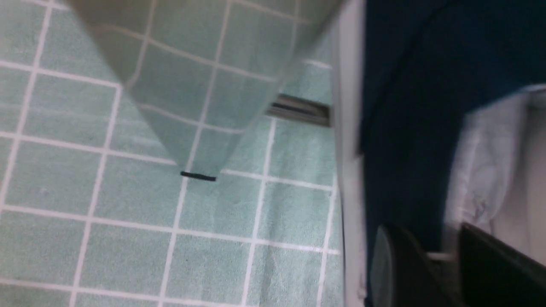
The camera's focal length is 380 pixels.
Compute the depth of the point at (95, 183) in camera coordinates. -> 22.4 centimeters
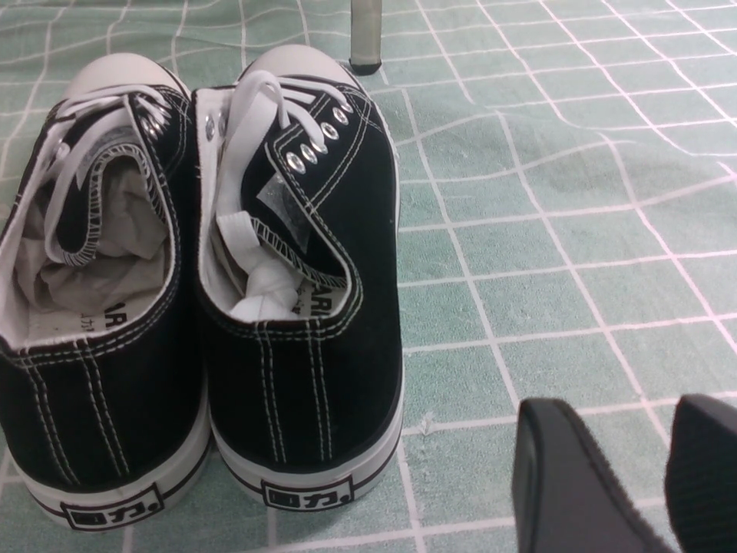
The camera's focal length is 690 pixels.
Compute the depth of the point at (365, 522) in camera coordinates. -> 23.8 centimeters
